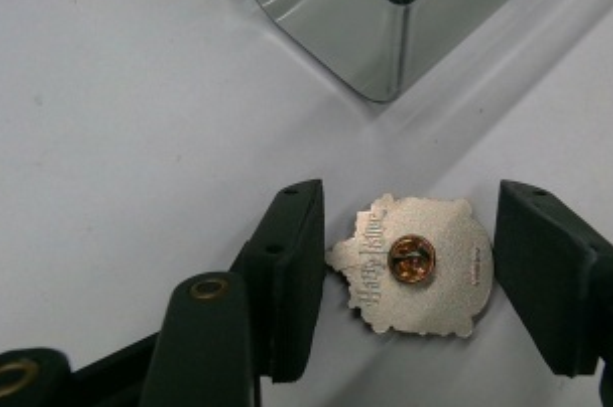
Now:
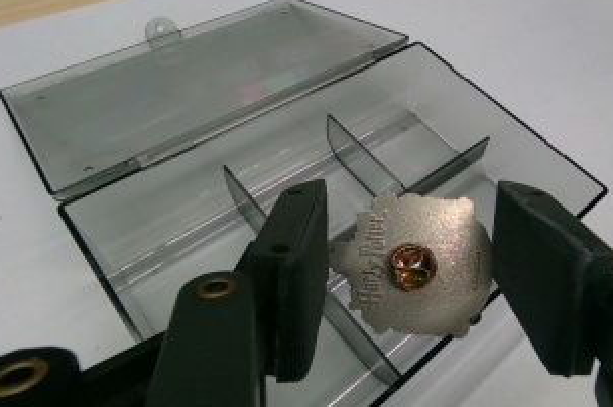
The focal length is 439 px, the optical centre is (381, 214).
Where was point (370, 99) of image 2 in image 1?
out of view
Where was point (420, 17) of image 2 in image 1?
out of view
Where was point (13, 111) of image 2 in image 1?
out of view
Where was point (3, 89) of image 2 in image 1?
out of view
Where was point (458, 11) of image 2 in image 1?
out of view
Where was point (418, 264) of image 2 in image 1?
moved
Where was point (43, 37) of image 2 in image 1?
out of view
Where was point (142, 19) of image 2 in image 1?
out of view
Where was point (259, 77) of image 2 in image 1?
out of view
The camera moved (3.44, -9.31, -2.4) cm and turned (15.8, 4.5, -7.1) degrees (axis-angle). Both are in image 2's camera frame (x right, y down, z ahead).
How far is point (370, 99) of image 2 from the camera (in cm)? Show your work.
Same point in image 1: out of view, so can't triangulate
Estimated depth ≈ 25.1 cm
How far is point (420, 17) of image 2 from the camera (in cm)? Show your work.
Same point in image 1: out of view, so can't triangulate
Estimated depth ≈ 32.4 cm
